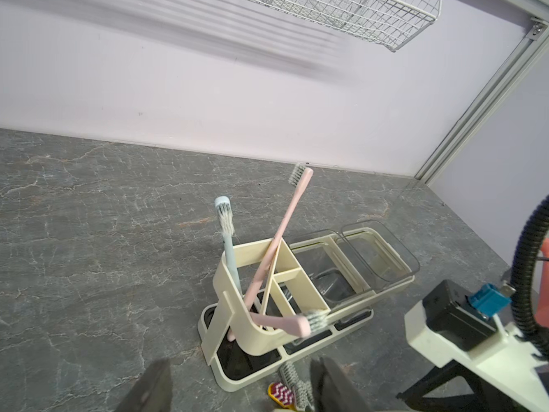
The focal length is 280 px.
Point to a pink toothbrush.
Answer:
(288, 215)

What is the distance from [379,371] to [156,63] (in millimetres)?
536

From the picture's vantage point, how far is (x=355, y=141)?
72.1 centimetres

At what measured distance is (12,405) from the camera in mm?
187

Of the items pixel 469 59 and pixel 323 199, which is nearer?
pixel 323 199

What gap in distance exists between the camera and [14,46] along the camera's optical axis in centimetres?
36.7

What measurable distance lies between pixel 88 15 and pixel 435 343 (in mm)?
549

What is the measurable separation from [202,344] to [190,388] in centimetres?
3.9

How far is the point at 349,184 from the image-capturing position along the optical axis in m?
0.668

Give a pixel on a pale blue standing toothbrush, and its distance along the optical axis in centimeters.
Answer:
(230, 249), 20.9 centimeters

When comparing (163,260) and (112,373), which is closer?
(112,373)

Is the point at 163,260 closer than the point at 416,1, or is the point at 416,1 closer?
the point at 163,260

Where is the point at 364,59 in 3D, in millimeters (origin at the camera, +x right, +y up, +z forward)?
(173, 272, 597)

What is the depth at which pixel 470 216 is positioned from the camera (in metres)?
0.782

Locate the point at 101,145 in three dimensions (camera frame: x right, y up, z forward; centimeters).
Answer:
(-30.0, 9.8, 44.6)

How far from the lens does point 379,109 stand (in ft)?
2.258

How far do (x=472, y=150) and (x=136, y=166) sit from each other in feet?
2.671

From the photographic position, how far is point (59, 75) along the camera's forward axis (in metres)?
0.409

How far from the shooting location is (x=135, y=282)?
0.980 feet
